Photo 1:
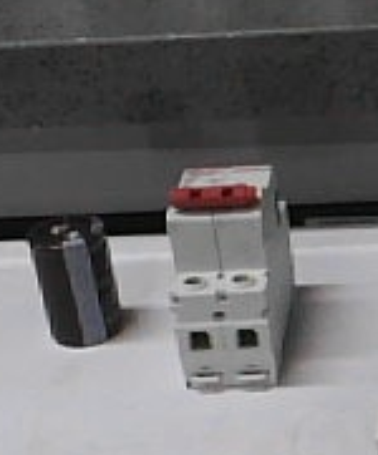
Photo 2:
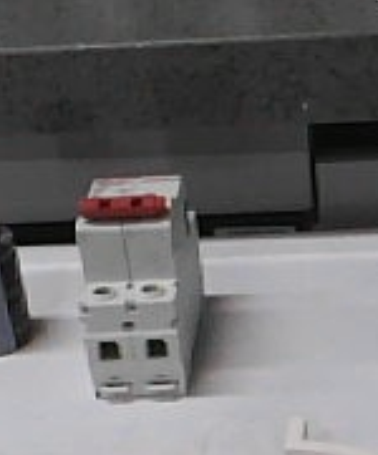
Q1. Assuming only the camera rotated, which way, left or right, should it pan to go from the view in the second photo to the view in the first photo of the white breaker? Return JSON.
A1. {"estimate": "left"}

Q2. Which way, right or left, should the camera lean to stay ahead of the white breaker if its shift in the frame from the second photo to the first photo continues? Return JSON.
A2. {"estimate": "right"}

